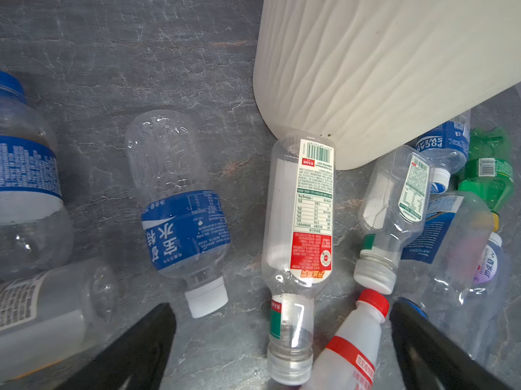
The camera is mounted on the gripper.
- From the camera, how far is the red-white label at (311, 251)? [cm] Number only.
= 19.1
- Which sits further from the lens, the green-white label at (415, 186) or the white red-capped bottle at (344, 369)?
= green-white label
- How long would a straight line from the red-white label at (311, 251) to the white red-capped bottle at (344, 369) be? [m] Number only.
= 0.104
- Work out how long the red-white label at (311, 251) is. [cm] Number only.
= 11.8
